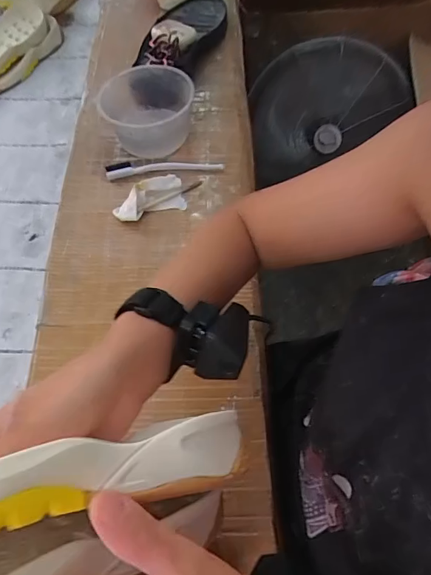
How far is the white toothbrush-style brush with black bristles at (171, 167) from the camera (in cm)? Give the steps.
Endpoints: (105, 173), (221, 163)
True size ≈ 17.3 cm
Size in pixels = √((221 − 105)² + (173 − 163)²) = 116 px
Focal length ≈ 420 px
Distance = focal length × true size ÷ size in pixels = 420 × 17.3 ÷ 116 = 62.6 cm
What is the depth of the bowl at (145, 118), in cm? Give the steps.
Endpoints: (96, 104), (192, 104)
True size ≈ 14.5 cm
Size in pixels = 192 − 96 = 96 px
Distance = focal length × true size ÷ size in pixels = 420 × 14.5 ÷ 96 = 63.4 cm
